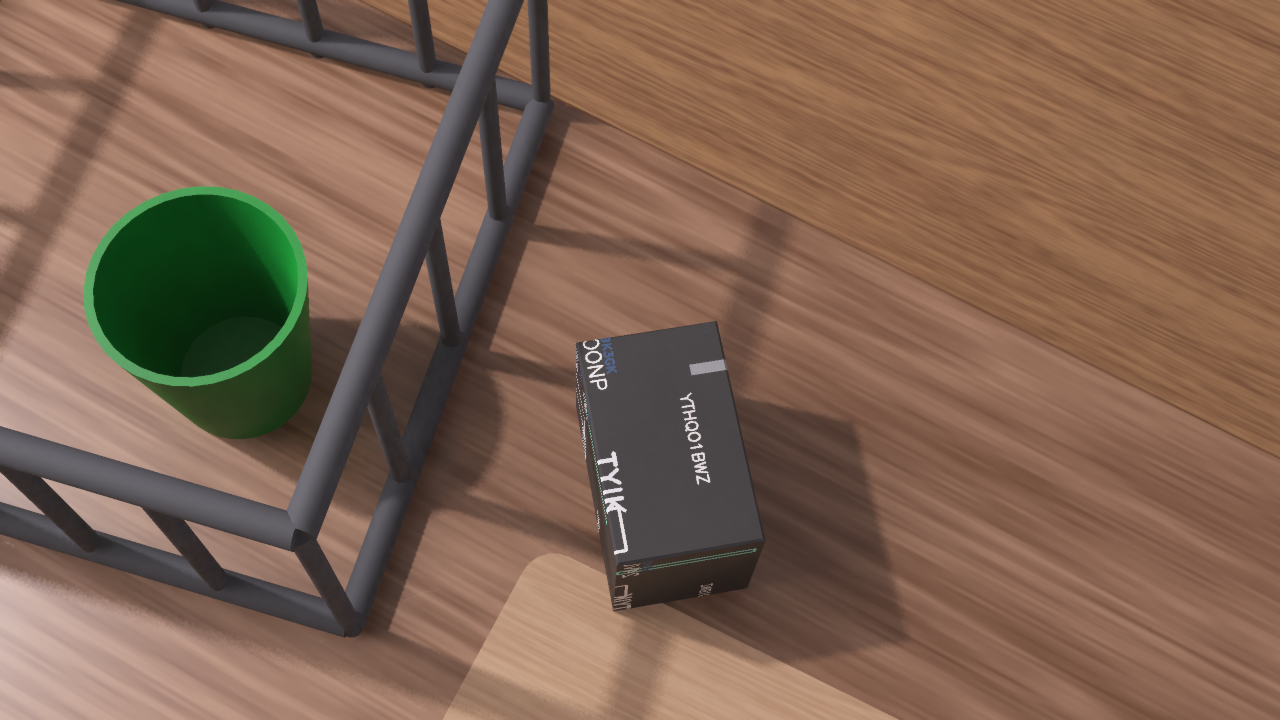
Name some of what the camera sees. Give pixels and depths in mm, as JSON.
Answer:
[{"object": "box", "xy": [667, 465], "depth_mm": 504}]

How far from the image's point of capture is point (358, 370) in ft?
1.482

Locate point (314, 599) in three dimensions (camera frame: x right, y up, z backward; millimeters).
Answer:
(-110, -81, -534)

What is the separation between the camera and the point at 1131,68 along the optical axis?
1505 mm

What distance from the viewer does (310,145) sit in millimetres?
614

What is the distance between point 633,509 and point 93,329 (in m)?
0.178

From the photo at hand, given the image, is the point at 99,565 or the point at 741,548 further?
the point at 99,565

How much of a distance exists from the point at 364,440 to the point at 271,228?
0.089 metres

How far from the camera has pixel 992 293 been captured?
1.408 m

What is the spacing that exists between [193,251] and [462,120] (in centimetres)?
11.9

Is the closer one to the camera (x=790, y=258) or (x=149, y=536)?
(x=149, y=536)

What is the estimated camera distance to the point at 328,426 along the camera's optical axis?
44.5cm

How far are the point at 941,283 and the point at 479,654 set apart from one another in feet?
3.097

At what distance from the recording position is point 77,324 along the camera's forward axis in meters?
0.582

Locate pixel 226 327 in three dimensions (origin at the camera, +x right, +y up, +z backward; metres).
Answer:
(-0.151, 0.012, -0.579)

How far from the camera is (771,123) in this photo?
1468 millimetres

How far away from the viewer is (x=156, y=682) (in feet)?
1.749

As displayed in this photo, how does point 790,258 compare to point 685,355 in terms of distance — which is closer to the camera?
point 685,355
